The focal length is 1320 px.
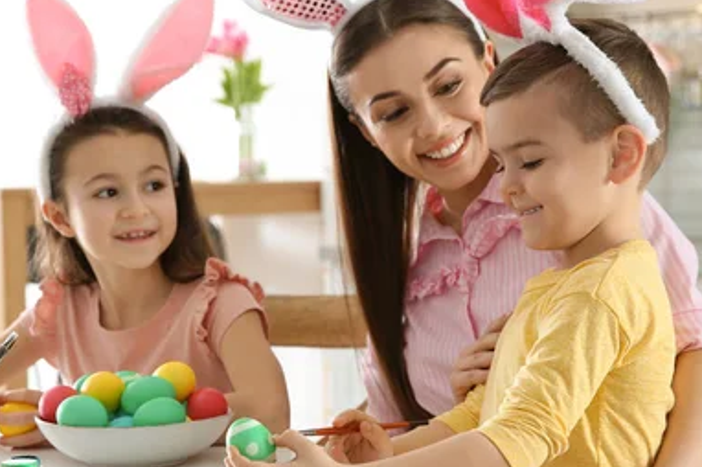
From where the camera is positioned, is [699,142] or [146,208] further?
[699,142]

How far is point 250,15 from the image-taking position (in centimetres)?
434

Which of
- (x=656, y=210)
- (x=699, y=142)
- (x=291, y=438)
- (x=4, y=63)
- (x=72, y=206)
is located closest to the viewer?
(x=291, y=438)

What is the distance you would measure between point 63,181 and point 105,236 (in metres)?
0.12

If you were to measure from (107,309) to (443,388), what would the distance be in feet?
1.61

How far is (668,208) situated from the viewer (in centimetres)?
387

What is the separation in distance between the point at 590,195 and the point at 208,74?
3419 millimetres

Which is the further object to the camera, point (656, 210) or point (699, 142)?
point (699, 142)

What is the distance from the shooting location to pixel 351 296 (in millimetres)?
1750

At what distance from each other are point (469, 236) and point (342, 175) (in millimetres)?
187

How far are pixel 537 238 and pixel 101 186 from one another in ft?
2.29

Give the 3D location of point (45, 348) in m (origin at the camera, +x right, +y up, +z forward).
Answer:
(-0.41, -0.16, 1.77)

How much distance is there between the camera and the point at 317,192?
4.02m

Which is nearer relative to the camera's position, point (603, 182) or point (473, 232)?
point (603, 182)

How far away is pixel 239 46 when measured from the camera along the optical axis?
4.05 meters

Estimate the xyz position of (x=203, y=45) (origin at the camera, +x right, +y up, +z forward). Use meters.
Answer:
(-0.18, 0.23, 1.60)

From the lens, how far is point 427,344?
161 centimetres

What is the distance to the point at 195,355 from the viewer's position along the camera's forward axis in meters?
1.67

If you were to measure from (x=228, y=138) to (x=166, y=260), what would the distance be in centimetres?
277

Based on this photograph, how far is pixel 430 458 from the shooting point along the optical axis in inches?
41.5

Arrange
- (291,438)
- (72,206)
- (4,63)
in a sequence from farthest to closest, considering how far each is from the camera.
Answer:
(4,63)
(72,206)
(291,438)

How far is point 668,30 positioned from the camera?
3.75 metres

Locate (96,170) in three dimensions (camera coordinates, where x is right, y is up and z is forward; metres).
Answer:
(-0.33, 0.08, 1.69)
